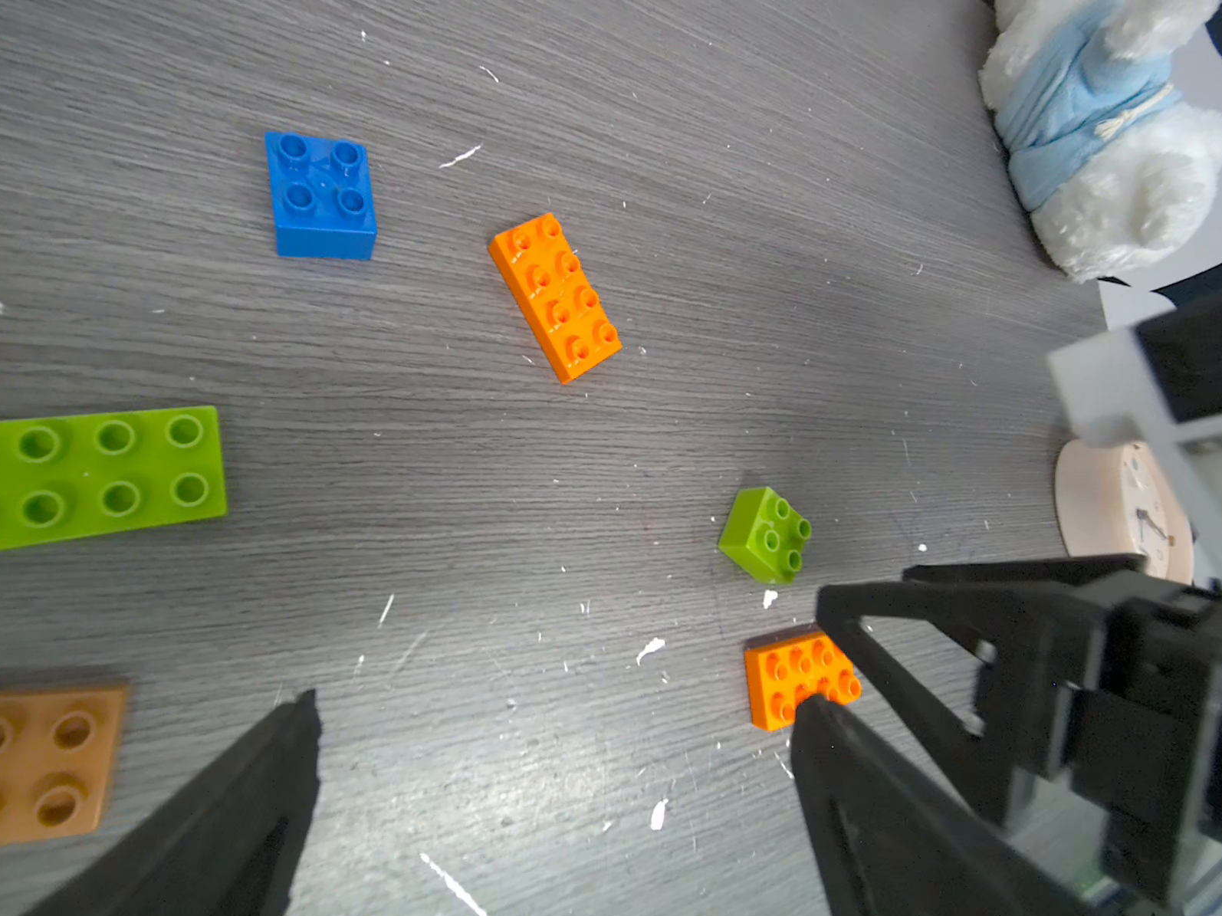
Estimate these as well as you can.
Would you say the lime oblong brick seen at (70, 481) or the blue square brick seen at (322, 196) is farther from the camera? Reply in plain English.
Comparing the lime oblong brick seen at (70, 481) with the blue square brick seen at (322, 196), the object at greater depth is the blue square brick.
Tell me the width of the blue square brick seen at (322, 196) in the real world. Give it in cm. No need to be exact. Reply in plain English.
In reality, the blue square brick seen at (322, 196) is 3 centimeters wide.
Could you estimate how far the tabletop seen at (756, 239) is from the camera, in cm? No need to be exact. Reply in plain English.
In this image, the depth of the tabletop seen at (756, 239) is roughly 30 centimeters.
